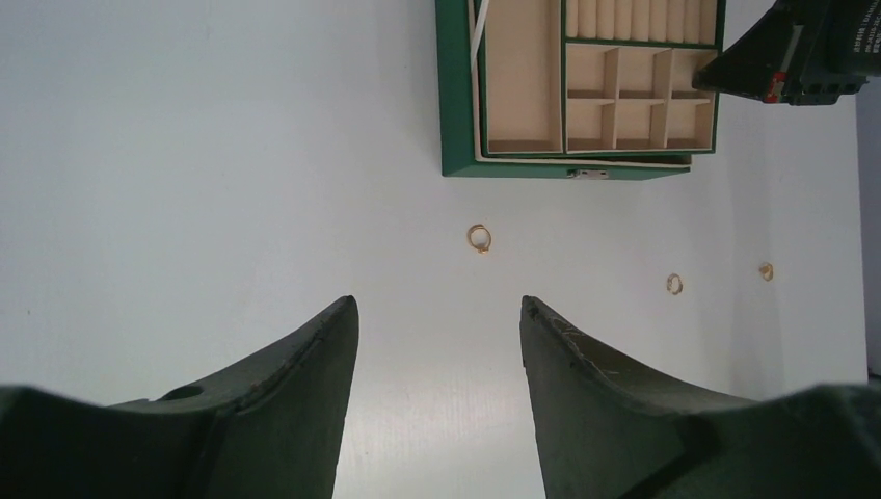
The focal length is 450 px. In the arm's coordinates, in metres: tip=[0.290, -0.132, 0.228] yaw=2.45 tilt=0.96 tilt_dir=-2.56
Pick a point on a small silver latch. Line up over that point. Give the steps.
Small silver latch: pixel (577, 174)
Going straight down, the gripper lands at: (336, 280)
Error right in the image ≈ 0.195 m
Error up in the image ≈ 0.087 m
Image right, in the arm's axes = (cos(yaw), sin(yaw)) = (cos(2.45), sin(2.45)) = (-0.770, 0.638)
Image up, in the arm's axes = (-sin(yaw), cos(yaw)) = (-0.638, -0.770)
Move = error right × image right + error up × image up = 0.195 × (-0.770, 0.638) + 0.087 × (-0.638, -0.770) = (-0.206, 0.057) m
New position = tip + move = (0.290, -0.132) + (-0.206, 0.057) = (0.084, -0.075) m
Length of the move = √((-0.206)² + 0.057²) = 0.214 m
Lined up before the move (within 0.02 m)? 0.214 ≥ 0.02, so no
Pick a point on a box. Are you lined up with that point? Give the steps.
Box: pixel (574, 104)
Going straight down, the gripper lands at: (336, 280)
Error right in the image ≈ 0.178 m
Error up in the image ≈ 0.140 m
Image right, in the arm's axes = (cos(yaw), sin(yaw)) = (cos(2.45), sin(2.45)) = (-0.770, 0.638)
Image up, in the arm's axes = (-sin(yaw), cos(yaw)) = (-0.638, -0.770)
Move = error right × image right + error up × image up = 0.178 × (-0.770, 0.638) + 0.140 × (-0.638, -0.770) = (-0.226, 0.006) m
New position = tip + move = (0.290, -0.132) + (-0.226, 0.006) = (0.064, -0.126) m
Length of the move = √((-0.226)² + 0.006²) = 0.226 m
Lined up (within 0.02 m)? 0.226 ≥ 0.02, so no
